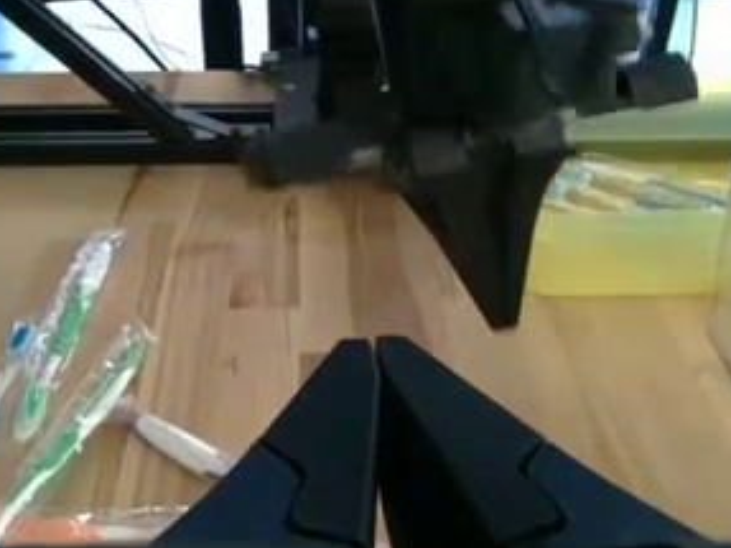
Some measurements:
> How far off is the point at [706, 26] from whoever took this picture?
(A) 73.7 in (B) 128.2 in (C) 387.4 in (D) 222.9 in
(B) 128.2 in
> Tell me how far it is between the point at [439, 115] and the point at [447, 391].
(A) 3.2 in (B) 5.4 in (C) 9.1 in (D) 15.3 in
(C) 9.1 in
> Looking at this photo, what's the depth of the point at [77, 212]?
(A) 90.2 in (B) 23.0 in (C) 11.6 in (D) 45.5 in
(B) 23.0 in
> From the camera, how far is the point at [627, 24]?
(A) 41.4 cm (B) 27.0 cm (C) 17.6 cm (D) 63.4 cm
(B) 27.0 cm
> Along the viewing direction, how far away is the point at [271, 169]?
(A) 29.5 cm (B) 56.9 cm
(A) 29.5 cm
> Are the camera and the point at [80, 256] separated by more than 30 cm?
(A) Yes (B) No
(A) Yes
